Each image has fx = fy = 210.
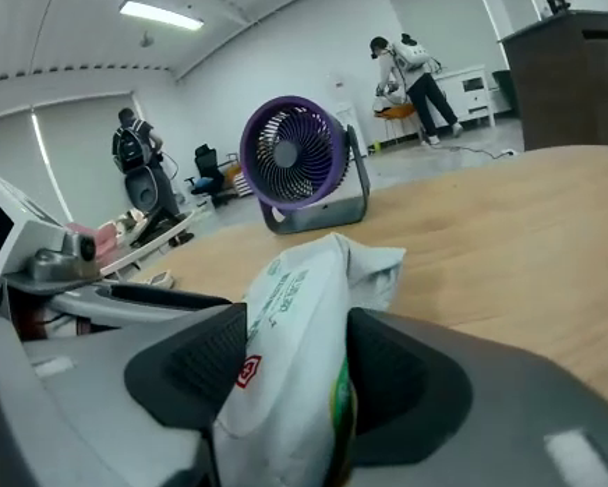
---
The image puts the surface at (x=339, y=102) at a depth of 8 feet.
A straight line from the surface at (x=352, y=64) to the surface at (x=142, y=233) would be 11 feet long.
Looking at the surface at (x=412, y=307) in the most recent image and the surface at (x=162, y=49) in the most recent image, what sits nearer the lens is the surface at (x=412, y=307) in the most recent image.
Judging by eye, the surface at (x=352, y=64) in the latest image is 8 feet from the camera.
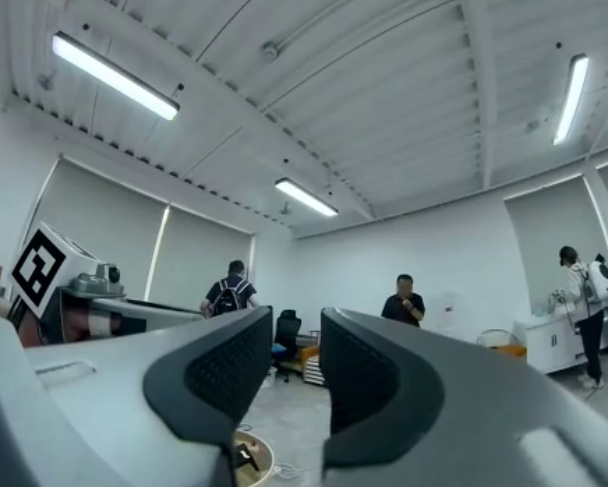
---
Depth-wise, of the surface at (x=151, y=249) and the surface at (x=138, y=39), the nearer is the surface at (x=138, y=39).
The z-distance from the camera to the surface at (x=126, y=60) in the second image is 3 feet.
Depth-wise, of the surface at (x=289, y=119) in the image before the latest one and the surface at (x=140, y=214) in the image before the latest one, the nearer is the surface at (x=289, y=119) in the image before the latest one.
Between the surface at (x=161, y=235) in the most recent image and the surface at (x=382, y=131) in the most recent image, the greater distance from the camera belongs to the surface at (x=161, y=235) in the most recent image.
